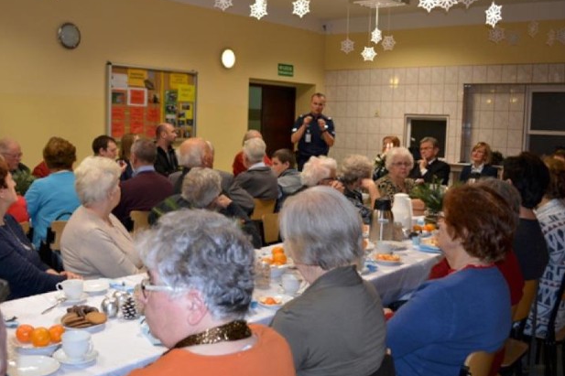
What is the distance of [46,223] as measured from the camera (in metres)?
4.56

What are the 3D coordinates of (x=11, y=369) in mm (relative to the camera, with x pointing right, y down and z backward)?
(-817, 547, -1812)

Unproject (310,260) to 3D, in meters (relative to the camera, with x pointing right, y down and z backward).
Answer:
(0.09, 0.24, -2.09)

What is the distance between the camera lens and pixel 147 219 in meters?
4.54

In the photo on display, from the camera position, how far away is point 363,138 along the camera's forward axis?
10.4 m

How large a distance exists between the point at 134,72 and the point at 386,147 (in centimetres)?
350

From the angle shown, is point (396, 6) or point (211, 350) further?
point (396, 6)

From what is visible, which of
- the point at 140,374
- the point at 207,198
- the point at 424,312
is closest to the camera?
the point at 140,374

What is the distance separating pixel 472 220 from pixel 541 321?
1.48m

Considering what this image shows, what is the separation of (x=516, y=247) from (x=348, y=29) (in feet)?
24.8

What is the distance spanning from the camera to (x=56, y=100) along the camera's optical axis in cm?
673

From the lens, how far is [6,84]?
623 centimetres

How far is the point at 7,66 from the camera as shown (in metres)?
6.22

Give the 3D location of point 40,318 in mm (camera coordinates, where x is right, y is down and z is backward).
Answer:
(-940, 510, -2346)

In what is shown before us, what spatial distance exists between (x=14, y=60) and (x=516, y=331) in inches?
212

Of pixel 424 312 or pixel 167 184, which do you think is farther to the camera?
pixel 167 184

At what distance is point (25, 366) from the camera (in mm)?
1856

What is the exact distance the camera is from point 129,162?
6.47 meters

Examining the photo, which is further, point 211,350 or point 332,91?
point 332,91

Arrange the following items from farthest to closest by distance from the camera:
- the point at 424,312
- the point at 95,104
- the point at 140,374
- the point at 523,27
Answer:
the point at 523,27, the point at 95,104, the point at 424,312, the point at 140,374

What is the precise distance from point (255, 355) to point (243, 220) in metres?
2.97

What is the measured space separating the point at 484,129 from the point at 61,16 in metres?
6.25

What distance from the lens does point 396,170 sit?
559 centimetres
